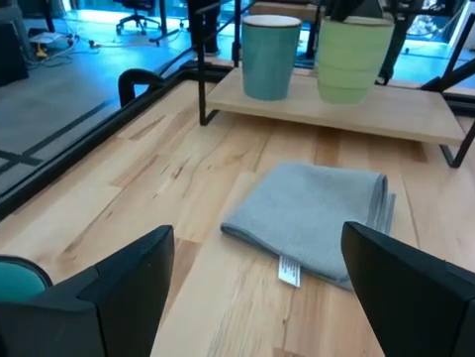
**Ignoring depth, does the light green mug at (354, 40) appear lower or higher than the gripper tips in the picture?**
higher

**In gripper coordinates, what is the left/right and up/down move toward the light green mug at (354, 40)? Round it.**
right 16 centimeters, up 9 centimeters

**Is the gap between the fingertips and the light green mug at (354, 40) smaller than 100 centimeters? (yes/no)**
yes

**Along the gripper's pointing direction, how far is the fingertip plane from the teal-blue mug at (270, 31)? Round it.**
42 centimeters

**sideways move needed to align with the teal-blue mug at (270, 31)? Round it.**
right 5 centimeters

